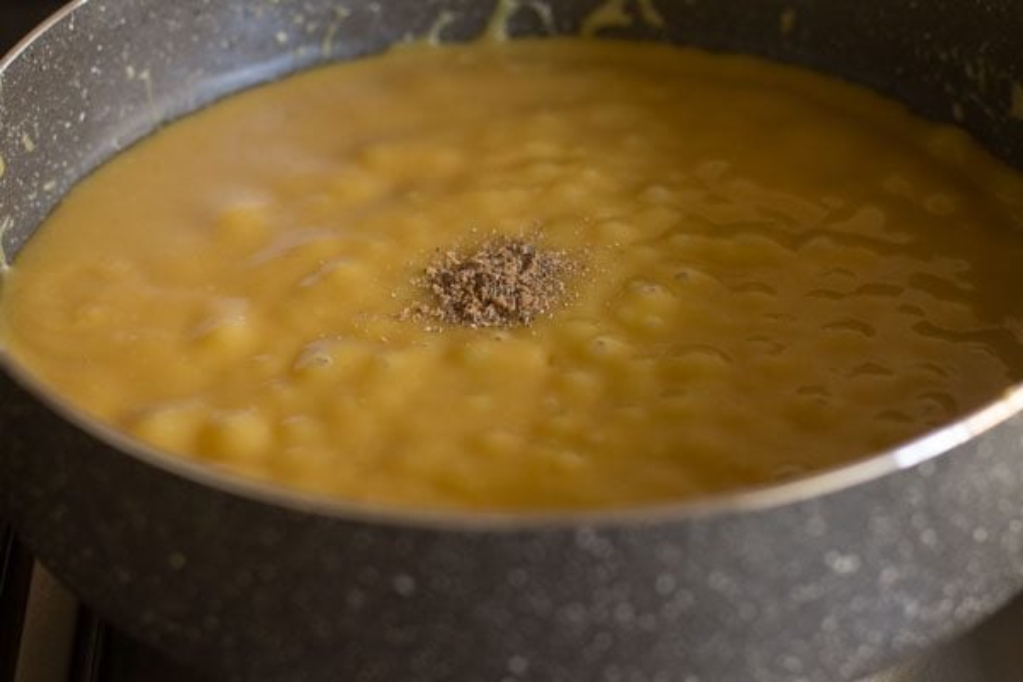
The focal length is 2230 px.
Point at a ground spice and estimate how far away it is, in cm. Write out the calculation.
Location: (493, 285)
Opposite edges: (404, 311), (572, 270)
Apparent span = √((572 − 404)² + (311 − 270)²) = 173 px
True span ≈ 4.2 cm
Distance = focal length × true span ÷ apparent span = 2230 × 4.2 ÷ 173 = 54.1 cm
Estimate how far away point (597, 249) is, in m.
0.564
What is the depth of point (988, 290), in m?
0.549
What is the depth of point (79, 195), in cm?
59.1
